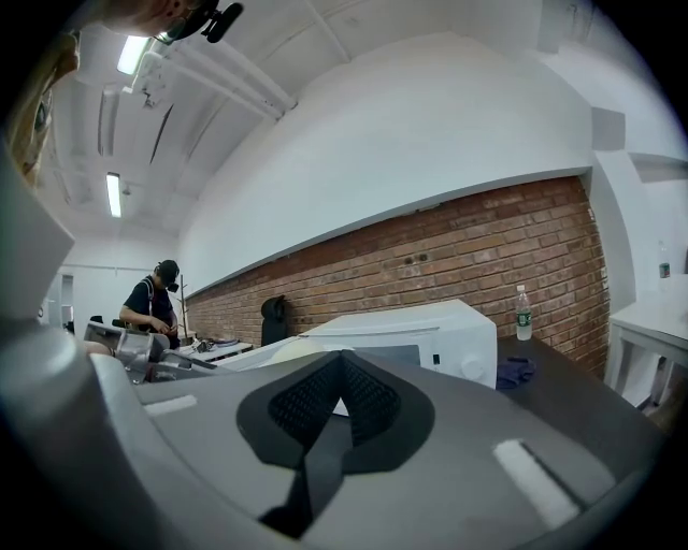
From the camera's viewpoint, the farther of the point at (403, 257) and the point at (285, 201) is the point at (285, 201).
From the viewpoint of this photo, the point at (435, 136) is 57.5 cm away.
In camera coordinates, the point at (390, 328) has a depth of 33.7 cm.
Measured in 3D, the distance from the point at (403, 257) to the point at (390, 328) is 51.5 cm.
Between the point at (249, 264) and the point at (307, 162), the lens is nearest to the point at (307, 162).
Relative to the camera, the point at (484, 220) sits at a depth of 59.3 cm.
